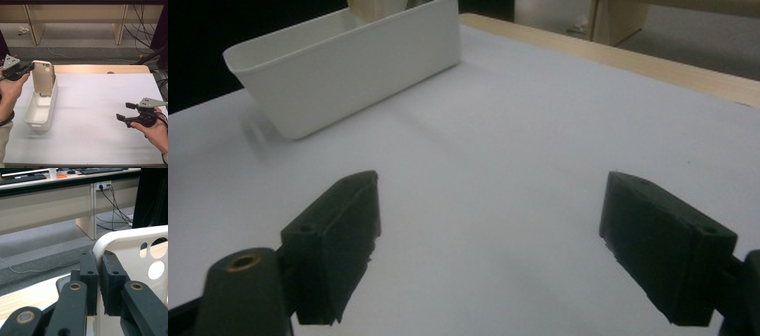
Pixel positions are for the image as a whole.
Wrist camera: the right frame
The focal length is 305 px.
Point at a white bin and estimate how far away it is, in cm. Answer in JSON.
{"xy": [350, 66], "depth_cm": 34.6}
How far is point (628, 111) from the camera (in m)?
0.32
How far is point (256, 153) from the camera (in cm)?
34.9
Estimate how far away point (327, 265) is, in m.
0.06
